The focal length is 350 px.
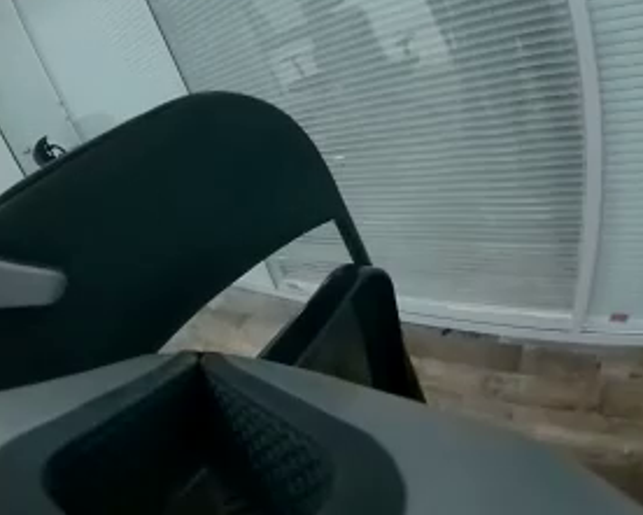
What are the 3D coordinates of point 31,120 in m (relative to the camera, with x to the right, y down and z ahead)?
(-2.237, -1.027, 1.988)

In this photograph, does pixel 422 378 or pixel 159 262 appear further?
pixel 422 378

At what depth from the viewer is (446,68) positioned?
0.77 metres

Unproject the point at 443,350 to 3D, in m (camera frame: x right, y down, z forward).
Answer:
(0.407, 0.309, 1.213)

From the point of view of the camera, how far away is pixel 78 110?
5.214 feet

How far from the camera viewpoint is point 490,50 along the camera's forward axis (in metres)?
0.70

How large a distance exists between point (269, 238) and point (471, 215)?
0.80 m

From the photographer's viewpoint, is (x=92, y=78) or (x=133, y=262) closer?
(x=133, y=262)

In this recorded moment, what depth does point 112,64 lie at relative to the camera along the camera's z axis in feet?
4.02

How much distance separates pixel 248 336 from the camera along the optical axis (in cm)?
159.1

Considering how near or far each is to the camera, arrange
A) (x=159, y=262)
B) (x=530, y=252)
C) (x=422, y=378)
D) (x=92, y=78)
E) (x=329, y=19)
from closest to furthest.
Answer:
(x=159, y=262)
(x=329, y=19)
(x=530, y=252)
(x=422, y=378)
(x=92, y=78)

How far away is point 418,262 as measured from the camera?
47.36 inches

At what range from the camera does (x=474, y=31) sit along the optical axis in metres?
0.69

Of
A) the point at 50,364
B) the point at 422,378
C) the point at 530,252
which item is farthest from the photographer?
the point at 422,378

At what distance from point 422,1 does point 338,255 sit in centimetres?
88.5

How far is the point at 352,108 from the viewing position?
939 millimetres

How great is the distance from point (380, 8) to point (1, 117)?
3722 mm

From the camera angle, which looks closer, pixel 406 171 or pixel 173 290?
pixel 173 290

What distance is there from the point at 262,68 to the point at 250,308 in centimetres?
115.0

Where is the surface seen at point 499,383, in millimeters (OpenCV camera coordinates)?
(533, 376, 1058)

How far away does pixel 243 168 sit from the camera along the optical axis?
0.33m

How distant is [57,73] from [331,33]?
1.73 m

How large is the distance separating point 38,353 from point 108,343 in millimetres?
55
